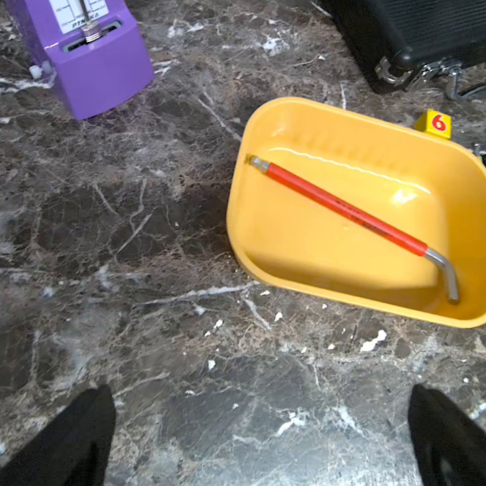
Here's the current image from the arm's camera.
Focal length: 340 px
Centering the tool tip on the small yellow cube calls for a sideways translation of 18.4 cm right.
In camera coordinates, the small yellow cube has a depth of 37.3 cm.
